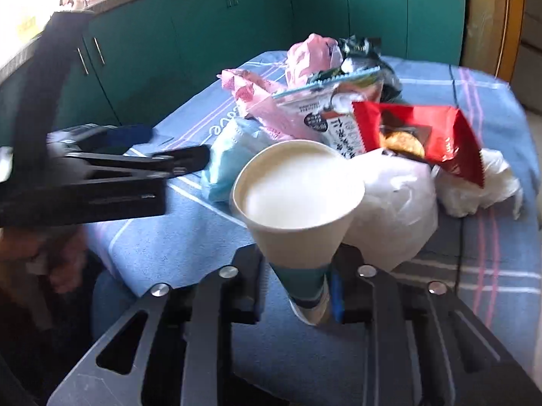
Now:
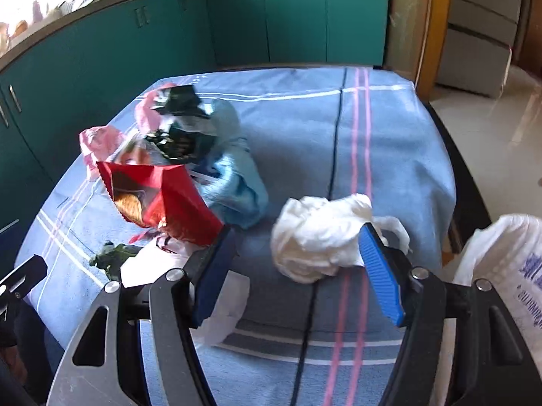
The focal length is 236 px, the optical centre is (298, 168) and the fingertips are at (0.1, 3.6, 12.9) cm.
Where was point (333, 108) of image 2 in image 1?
[449, 95]
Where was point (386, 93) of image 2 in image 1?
[488, 89]
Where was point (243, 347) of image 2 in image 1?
[411, 273]
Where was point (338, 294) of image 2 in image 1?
[478, 229]
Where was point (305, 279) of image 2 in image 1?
[460, 212]
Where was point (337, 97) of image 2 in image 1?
[451, 87]
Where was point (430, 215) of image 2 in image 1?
[531, 184]
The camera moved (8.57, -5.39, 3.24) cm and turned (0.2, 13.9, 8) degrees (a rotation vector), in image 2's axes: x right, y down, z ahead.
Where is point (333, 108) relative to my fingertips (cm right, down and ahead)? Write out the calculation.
Same point in image 1: (449, 95)
Lens distortion: too large to triangulate
Estimated depth ≈ 28.6 cm
Right of the camera ≈ 4.4 cm
Down from the camera ≈ -7.5 cm
Offset = (right, down, depth) - fingertips = (4.4, -7.5, 28.6) - (0.1, 3.6, 12.9) = (4.3, -11.1, 15.7) cm
Would closing now pinch that exact spot? no
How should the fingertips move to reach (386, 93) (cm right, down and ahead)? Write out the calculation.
Same point in image 1: (488, 89)
Lens distortion: too large to triangulate
Estimated depth ≈ 28.1 cm
Right of the camera ≈ 11.4 cm
Down from the camera ≈ -9.8 cm
Offset = (right, down, depth) - fingertips = (11.4, -9.8, 28.1) - (0.1, 3.6, 12.9) = (11.3, -13.4, 15.2) cm
Would closing now pinch that exact spot? no
